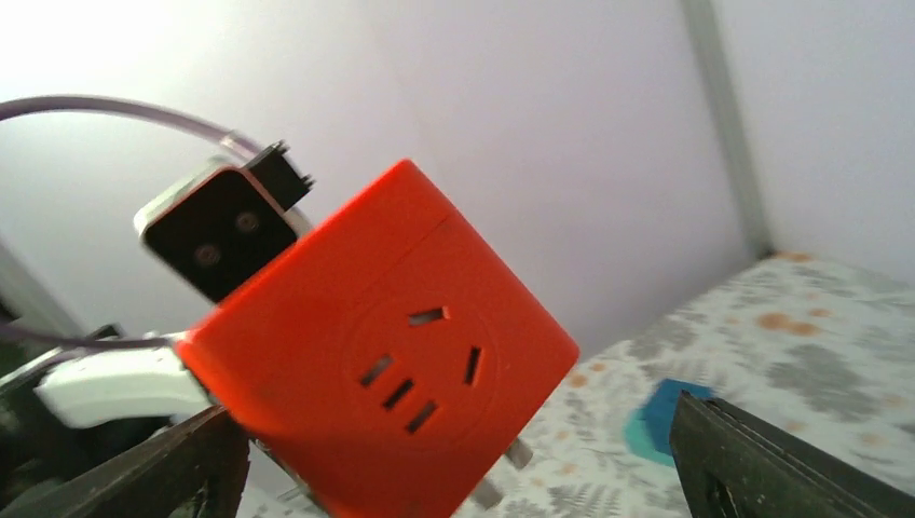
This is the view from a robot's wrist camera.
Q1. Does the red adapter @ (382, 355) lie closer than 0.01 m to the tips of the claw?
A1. no

